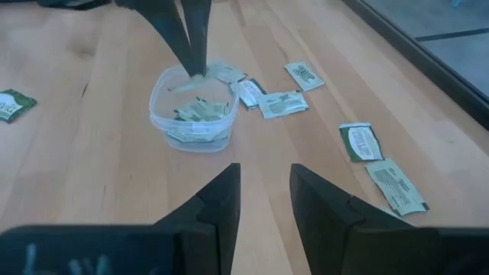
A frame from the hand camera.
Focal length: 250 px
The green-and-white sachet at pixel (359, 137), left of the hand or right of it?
right
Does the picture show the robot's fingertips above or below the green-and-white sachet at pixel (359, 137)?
below
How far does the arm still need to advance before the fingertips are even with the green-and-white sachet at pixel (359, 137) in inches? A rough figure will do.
approx. 7 inches
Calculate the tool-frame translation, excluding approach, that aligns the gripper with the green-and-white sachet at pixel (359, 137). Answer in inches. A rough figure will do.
right: 5 inches and down: 2 inches
